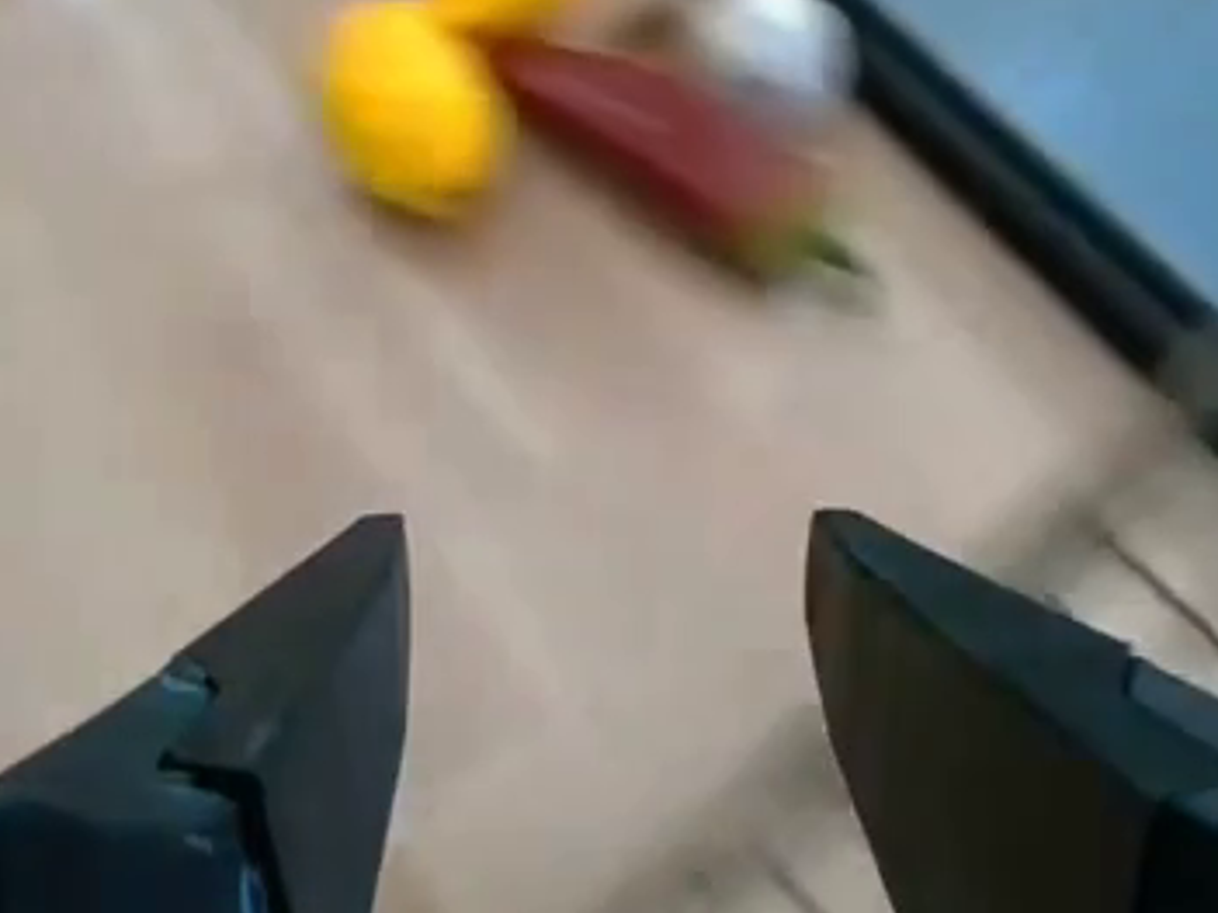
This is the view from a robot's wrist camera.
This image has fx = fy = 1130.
grip width for the lemon at pixel (414, 102): 7cm
sensor-to-lemon at pixel (414, 102) distance: 32cm
